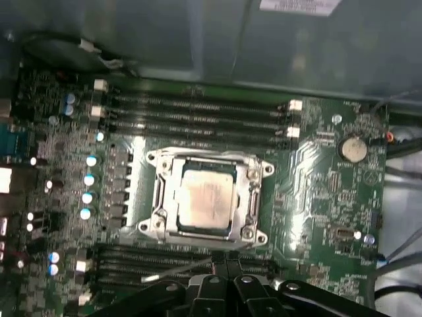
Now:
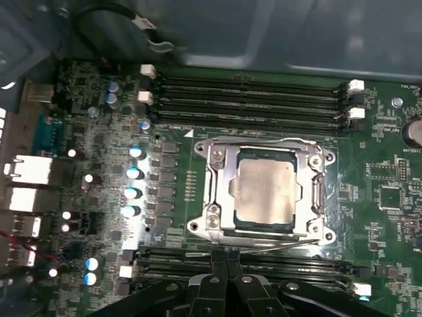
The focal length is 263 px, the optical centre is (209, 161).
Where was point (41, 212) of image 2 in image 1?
[6, 215]
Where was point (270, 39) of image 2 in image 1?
[211, 63]
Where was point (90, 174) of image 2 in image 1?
[51, 178]
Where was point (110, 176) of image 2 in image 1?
[70, 180]
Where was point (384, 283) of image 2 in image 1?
[306, 279]
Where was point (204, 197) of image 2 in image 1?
[153, 202]
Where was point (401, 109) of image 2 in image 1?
[340, 125]
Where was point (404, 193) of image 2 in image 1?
[333, 203]
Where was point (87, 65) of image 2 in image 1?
[47, 74]
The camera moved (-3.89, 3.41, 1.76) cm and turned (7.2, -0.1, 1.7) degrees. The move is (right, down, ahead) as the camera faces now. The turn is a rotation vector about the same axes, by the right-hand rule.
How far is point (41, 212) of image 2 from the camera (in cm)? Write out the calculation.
Same point in image 1: (6, 215)
Lens distortion: small
Without the rotation = (6, 215) rotated by (-7.2, 0.1, -1.7) degrees = (2, 257)
Shift in y = 257 − 212 = 45 px
Pixels from centre = 257 − 161 = 96 px
Depth = (focal length × move down − pixels from centre × move ahead) ÷ shift = (263 × 3.41 − 96 × 1.76) ÷ 45 = (896.83 − 168.96) ÷ 45 = 727.87 ÷ 45 = 16.2 cm
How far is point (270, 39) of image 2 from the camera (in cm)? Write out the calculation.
Same point in image 1: (211, 63)
Lens distortion: small
Without the rotation = (211, 63) rotated by (-7.2, 0.1, -1.7) degrees = (209, 99)
Shift in x = 209 − 270 = -61 px
Pixels from centre = 209 − 209 = 0 px
Depth = (focal length × move right − pixels from centre × move ahead) ÷ shift = (263 × (-3.89) − 0 × 1.76) ÷ (-61) = (-1023.07 − 0) ÷ (-61) = -1023.07 ÷ (-61) = 16.8 cm
